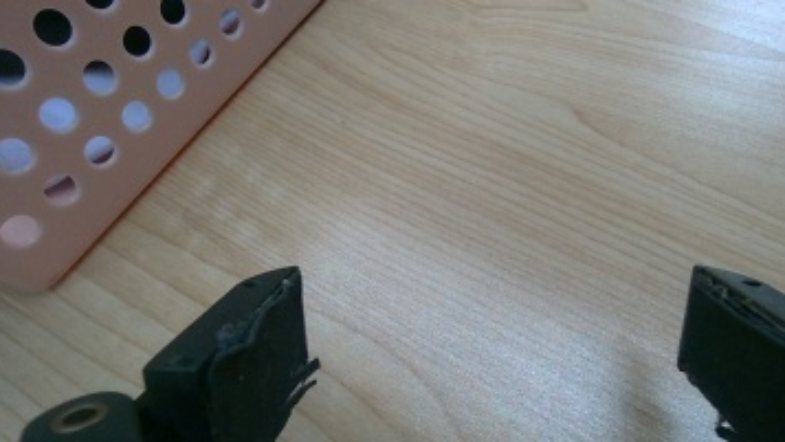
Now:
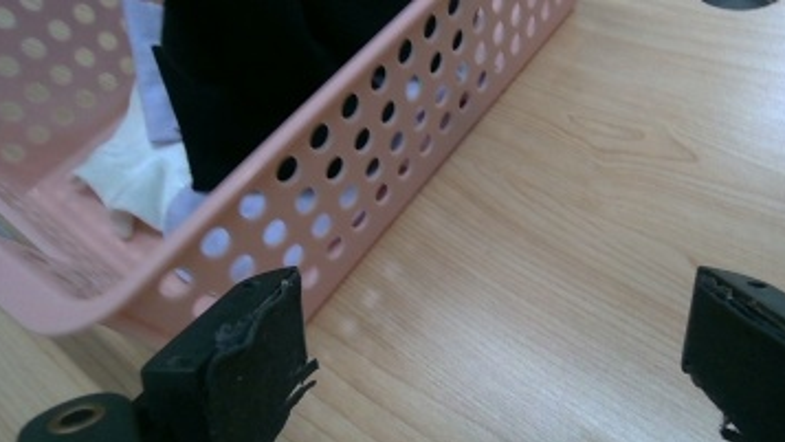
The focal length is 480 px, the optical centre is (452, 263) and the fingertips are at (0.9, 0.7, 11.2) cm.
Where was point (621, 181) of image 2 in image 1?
[499, 36]
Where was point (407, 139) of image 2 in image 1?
out of view
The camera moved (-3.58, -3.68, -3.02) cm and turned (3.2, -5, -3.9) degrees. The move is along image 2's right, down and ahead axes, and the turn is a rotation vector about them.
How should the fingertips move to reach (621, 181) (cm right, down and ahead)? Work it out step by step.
Same point in image 1: (499, 36)
Lens distortion: small
With the camera's turn undone = (499, 36) rotated by (-3.2, 5, 3.9) degrees = (554, 70)
Shift in y = 70 - 181 = -111 px
Pixels from centre = 70 - 263 = -193 px
Depth = (focal length * move down - pixels from centre * move ahead) / shift = (480 * (-3.68) - (-193) * (-3.02)) / (-111) = (-1766.4 - 582.86) / (-111) = -2349.26 / (-111) = 21.2 cm
Right of the camera = (x - centre x) * depth / focal length = (621 - 452) * 21.2 / 480 = 7.5 cm
Down from the camera = (y - centre y) * depth / focal length = (181 - 263) * 21.2 / 480 = -3.6 cm
Offset = (right, down, depth) - fingertips = (7.5, -3.6, 21.2) - (0.9, 0.7, 11.2) = (6.6, -4.3, 10.0) cm
Between the fingers? no
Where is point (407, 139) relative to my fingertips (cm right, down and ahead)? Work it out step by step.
Same point in image 1: out of view, so can't triangulate
Depth ≈ 19.4 cm
Right of the camera = (x - centre x) * depth / focal length = (407 - 452) * 19.4 / 480 = -1.8 cm
Down from the camera = (y - centre y) * depth / focal length = (139 - 263) * 19.4 / 480 = -5.0 cm
Offset = (right, down, depth) - fingertips = (-1.8, -5.0, 19.4) - (0.9, 0.7, 11.2) = (-2.7, -5.7, 8.2) cm
Between the fingers? no
